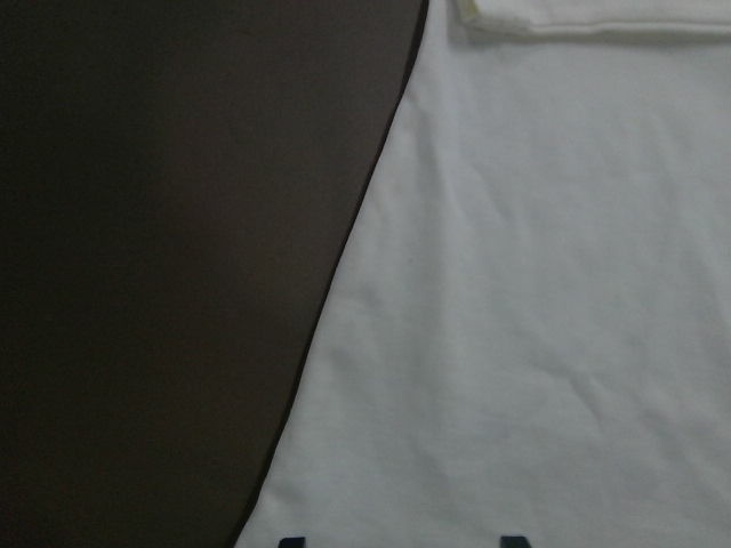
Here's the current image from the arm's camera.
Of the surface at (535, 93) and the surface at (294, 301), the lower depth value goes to the surface at (294, 301).
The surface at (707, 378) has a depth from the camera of 7 in.
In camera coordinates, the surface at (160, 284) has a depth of 7 in.
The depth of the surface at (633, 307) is 7 in.
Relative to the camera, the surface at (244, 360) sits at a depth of 7 in.
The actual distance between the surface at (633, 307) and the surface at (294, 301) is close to 5 in.
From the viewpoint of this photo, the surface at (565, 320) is 7 in away.
